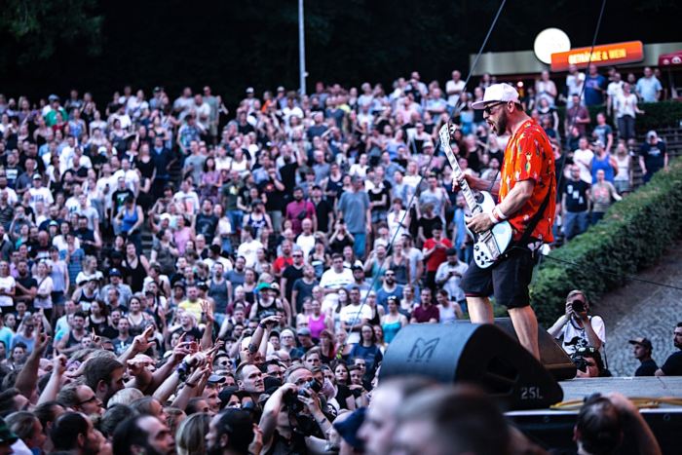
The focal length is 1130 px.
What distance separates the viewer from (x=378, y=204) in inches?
748

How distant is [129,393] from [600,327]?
5155mm

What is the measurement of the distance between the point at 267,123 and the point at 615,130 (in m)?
6.93

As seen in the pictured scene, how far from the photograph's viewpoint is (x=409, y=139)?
70.2 feet

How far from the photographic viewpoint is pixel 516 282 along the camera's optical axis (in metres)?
6.76

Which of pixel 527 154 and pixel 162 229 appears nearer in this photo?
pixel 527 154

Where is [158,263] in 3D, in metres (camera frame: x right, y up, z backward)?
(-2.92, -0.58, -18.05)

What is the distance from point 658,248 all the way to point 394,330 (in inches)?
230

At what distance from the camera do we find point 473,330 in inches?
199

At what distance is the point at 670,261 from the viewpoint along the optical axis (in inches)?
745

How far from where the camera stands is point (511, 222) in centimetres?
681

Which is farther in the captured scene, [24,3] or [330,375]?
[24,3]

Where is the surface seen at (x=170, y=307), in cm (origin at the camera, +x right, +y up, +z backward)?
(-254, -119, -1678)

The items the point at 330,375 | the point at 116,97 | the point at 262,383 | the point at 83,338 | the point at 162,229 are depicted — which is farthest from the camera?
the point at 116,97

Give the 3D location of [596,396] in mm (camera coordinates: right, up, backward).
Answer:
(1074, -708, -4738)

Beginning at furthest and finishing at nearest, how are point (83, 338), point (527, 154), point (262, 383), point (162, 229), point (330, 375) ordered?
point (162, 229), point (83, 338), point (330, 375), point (262, 383), point (527, 154)

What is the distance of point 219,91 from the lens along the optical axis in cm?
3256

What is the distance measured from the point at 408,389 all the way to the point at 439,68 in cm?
3200

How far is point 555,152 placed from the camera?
19.3m

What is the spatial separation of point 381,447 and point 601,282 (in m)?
14.8

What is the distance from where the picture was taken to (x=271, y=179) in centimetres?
1977

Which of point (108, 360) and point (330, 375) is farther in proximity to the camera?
point (330, 375)

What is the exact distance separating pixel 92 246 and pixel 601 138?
929cm
